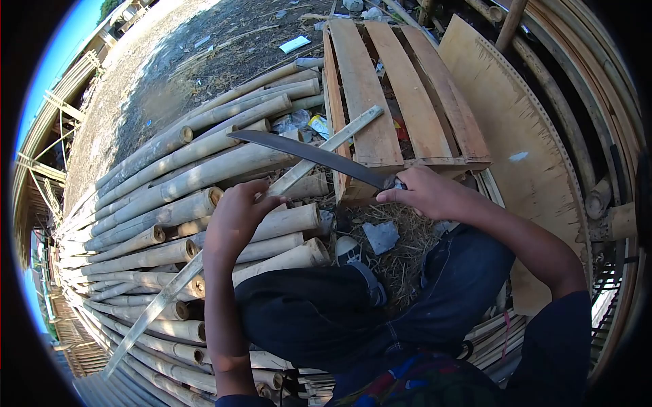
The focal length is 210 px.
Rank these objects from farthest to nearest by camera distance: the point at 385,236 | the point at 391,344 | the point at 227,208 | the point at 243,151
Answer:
the point at 385,236, the point at 243,151, the point at 391,344, the point at 227,208

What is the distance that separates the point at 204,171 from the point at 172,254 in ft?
0.962

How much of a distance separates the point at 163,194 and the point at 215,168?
11.51 inches

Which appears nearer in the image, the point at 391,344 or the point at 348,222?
the point at 391,344

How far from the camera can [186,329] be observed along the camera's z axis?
43.1 cm

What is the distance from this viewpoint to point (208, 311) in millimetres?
231

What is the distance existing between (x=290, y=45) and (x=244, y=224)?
130.3 centimetres

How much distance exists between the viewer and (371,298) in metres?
0.529

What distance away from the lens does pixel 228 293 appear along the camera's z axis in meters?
0.230

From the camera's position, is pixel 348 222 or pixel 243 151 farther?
pixel 348 222

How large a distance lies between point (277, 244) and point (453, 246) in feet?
1.502

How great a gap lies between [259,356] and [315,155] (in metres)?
0.531

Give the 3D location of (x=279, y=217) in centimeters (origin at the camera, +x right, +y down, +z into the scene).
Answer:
(-15.2, 4.8, 56.8)

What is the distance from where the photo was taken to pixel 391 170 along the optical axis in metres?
0.363

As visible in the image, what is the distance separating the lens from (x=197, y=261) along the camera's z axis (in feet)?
0.831

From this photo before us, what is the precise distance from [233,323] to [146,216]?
0.675 meters

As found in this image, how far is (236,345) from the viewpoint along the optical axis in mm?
239

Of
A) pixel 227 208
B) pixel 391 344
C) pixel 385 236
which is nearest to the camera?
pixel 227 208

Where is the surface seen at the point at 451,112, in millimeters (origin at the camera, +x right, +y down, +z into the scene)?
(283, -210, 413)

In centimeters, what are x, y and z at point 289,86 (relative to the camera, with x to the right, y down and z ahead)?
(-19.2, -49.5, 80.0)

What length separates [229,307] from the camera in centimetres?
23.2

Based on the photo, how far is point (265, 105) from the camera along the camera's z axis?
773 mm

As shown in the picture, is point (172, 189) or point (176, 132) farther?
point (176, 132)
